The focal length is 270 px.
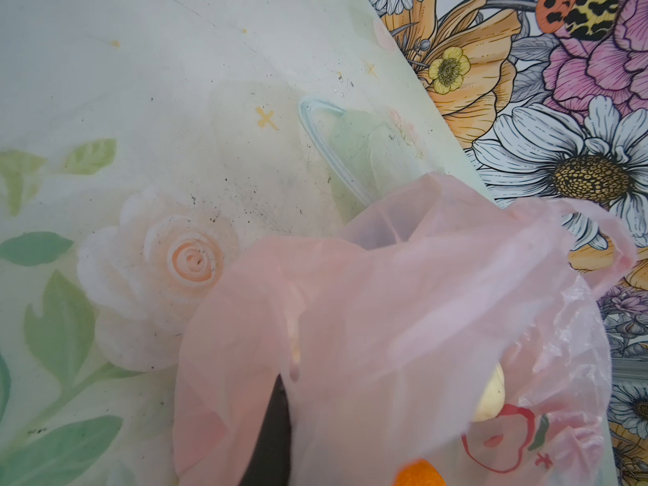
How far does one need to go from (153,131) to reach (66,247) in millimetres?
84

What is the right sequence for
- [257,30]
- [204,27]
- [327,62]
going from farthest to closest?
[327,62] > [257,30] > [204,27]

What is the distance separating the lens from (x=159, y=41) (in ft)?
0.593

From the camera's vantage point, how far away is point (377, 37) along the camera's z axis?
16.20 inches

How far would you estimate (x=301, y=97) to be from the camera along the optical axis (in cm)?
26.8

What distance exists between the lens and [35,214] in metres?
0.119

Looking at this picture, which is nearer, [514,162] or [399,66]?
[399,66]

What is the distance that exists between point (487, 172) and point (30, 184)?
2.089ft

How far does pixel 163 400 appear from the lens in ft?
0.460

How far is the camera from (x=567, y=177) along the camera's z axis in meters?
0.515

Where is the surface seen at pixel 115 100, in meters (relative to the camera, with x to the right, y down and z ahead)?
(-0.130, -0.083, 0.153)

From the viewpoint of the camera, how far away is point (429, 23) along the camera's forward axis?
0.423 m

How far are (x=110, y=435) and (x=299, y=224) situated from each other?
0.550 feet

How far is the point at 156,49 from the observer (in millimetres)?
178

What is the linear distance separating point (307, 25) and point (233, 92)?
0.512ft

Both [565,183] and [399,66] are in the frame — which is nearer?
[399,66]

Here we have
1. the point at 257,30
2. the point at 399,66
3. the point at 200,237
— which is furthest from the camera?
the point at 399,66

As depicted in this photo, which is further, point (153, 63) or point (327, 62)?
point (327, 62)

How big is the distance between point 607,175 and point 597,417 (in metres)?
0.436

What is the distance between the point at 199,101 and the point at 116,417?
0.191 m

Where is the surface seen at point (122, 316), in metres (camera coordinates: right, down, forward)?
(-0.108, 0.036, 0.135)

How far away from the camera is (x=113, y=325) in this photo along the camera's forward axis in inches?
5.19

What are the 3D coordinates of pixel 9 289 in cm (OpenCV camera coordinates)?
(-14.3, 2.0, 10.8)
